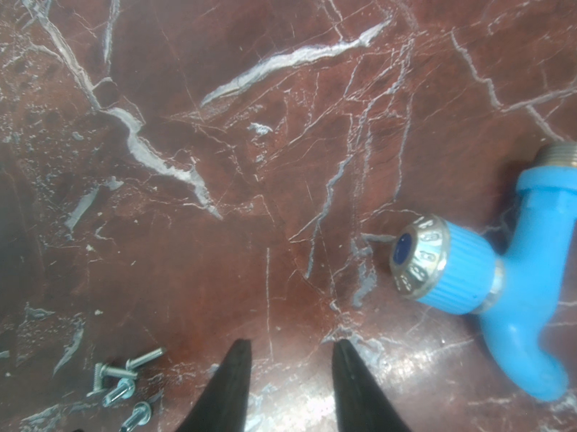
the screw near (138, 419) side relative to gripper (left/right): left
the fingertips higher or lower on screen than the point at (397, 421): higher
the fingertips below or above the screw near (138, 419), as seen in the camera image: above
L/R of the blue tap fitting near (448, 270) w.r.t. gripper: right
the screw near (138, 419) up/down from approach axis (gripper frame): down: 8 cm
